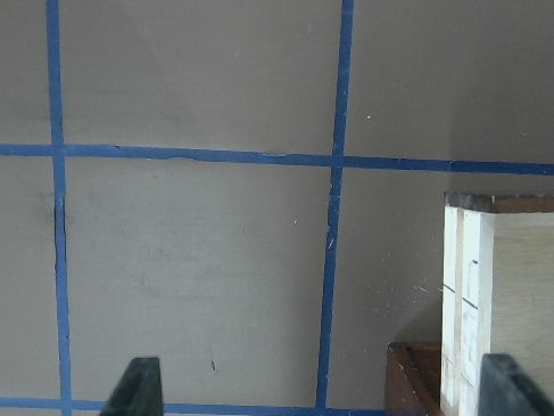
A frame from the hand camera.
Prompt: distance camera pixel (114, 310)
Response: ~18.8 in

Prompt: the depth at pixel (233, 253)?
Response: ~18.5 in

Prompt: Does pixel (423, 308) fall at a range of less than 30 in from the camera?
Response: yes

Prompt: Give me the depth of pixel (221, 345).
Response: ~19.0 in

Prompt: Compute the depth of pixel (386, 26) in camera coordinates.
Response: ~17.5 in

